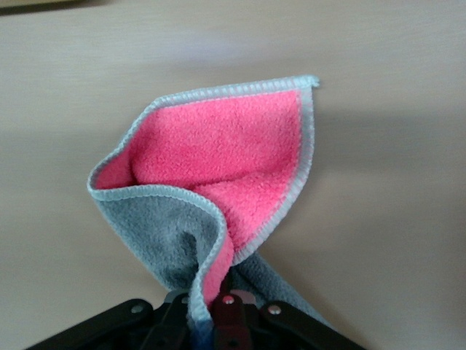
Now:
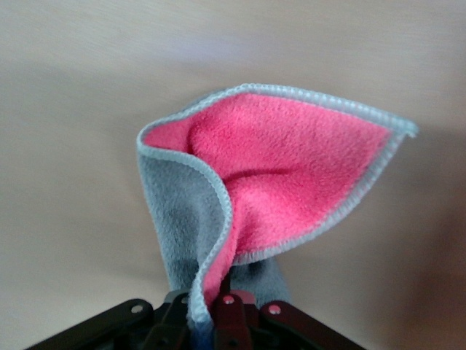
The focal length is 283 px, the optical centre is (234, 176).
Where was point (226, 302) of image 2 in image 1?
on the gripper
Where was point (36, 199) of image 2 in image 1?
[109, 253]
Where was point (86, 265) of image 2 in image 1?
hidden
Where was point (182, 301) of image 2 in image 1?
on the gripper
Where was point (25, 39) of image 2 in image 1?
[83, 101]
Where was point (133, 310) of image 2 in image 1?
on the gripper
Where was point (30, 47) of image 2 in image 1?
[88, 106]
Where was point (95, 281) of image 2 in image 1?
hidden
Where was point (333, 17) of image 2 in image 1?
[382, 13]
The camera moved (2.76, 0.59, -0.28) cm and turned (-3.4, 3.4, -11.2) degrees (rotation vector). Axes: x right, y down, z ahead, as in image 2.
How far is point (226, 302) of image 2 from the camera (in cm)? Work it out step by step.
Match in image 1: it moves with the camera, so can't triangulate
Depth by eye ≈ 11.5 cm
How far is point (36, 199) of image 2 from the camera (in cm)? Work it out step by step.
Match in image 1: (109, 253)
Lens distortion: small
Without the rotation = (109, 253) rotated by (3.4, -3.4, 11.2) degrees = (79, 210)
Shift in x = 79 - 36 = 43 px
Pixels from centre = 79 - 234 = -155 px
Depth = (focal length × move right - pixels from centre × move ahead) / shift = (283 × 2.76 - (-155) × (-0.28)) / 43 = (781.08 - 43.4) / 43 = 737.68 / 43 = 17.2 cm
